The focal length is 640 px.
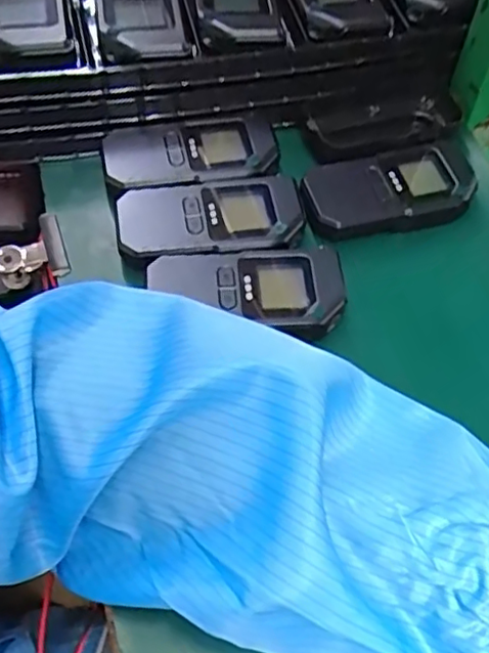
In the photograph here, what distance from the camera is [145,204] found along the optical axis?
408 millimetres

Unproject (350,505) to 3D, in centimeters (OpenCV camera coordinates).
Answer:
(4.6, 7.7, 27.1)

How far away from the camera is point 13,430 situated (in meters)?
0.271

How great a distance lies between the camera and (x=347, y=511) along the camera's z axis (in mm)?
269

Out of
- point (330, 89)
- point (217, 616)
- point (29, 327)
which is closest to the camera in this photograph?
point (217, 616)

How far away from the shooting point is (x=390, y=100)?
0.478 meters

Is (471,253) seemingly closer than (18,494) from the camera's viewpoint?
No

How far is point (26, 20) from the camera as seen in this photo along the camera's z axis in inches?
17.16

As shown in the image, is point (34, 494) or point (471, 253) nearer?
point (34, 494)

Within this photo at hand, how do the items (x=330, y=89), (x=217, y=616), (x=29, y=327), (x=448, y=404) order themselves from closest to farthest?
(x=217, y=616) < (x=29, y=327) < (x=448, y=404) < (x=330, y=89)

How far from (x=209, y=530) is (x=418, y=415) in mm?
122

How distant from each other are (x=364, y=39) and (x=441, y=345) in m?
0.222

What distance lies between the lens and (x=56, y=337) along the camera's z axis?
0.302 metres

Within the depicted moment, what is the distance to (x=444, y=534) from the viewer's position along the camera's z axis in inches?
10.24

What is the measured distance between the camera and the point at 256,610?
24.4 cm

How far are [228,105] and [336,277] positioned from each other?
0.152m

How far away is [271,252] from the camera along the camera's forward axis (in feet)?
1.295

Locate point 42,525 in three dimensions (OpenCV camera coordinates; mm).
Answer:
(-96, 95, 299)

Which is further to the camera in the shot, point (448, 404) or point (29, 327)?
point (448, 404)

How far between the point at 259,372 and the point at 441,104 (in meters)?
0.307

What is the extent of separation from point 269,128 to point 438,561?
31.8cm

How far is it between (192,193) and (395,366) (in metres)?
0.166

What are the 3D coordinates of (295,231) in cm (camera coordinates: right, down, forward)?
(3.2, -5.8, 40.7)
